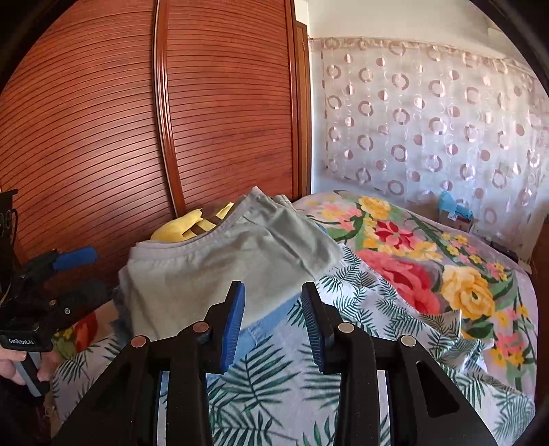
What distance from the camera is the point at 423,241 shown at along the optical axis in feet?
2.570

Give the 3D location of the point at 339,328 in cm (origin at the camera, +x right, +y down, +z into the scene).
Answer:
(2.7, 3.7, 7.7)

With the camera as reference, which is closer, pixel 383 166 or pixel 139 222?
pixel 139 222

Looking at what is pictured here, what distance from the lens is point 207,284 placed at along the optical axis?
18.8 centimetres

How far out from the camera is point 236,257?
21.0 cm

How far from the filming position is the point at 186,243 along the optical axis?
0.222m

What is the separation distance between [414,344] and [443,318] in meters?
0.576

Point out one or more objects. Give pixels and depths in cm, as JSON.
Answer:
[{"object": "small box", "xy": [453, 216], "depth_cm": 114.6}, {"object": "khaki pants", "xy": [223, 271], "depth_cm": 19.8}, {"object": "bed", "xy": [412, 274], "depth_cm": 64.0}]

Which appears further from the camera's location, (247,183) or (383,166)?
(383,166)

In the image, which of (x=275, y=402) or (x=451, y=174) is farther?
(x=451, y=174)

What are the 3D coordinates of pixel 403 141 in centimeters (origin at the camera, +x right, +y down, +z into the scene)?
(104.9, -75.8, 135.2)

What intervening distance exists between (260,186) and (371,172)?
1.186 m

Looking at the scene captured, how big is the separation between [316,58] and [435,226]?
5.936 feet

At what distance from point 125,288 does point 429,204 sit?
1910 millimetres

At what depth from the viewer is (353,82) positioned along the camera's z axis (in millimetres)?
1390

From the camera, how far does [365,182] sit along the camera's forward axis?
176.1cm

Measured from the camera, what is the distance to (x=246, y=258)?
211 millimetres

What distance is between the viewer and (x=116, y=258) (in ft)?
2.085
